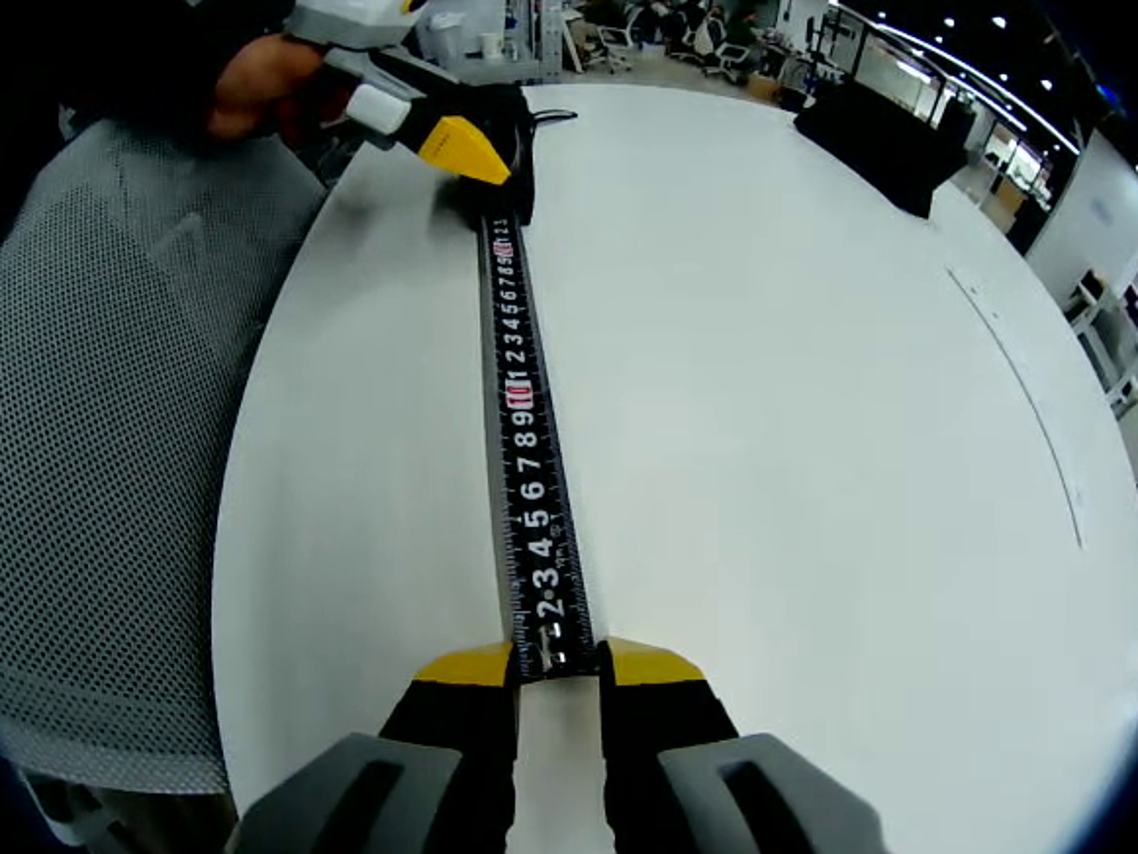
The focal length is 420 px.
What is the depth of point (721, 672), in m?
0.118
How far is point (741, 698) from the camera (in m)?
0.113
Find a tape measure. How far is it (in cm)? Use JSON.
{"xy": [541, 574], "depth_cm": 12.2}
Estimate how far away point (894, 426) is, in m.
0.160
